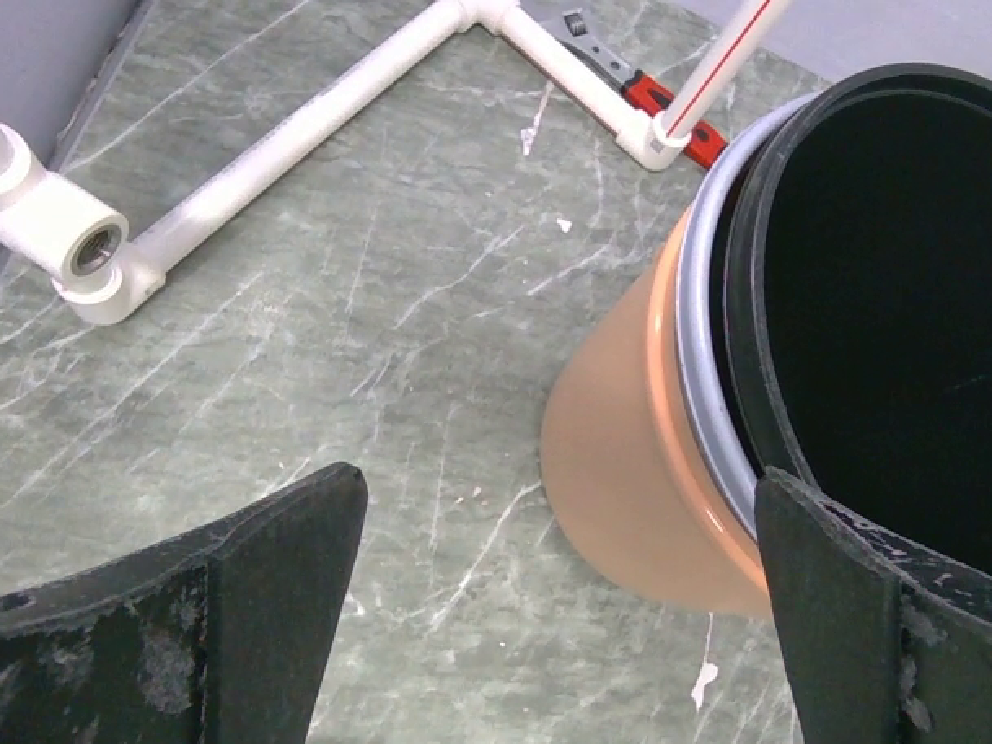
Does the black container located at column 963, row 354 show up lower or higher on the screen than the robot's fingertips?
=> Higher
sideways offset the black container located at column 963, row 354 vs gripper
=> Right by 22.0 cm
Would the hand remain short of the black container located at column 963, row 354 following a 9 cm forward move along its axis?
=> Yes
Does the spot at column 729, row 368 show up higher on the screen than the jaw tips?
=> Yes
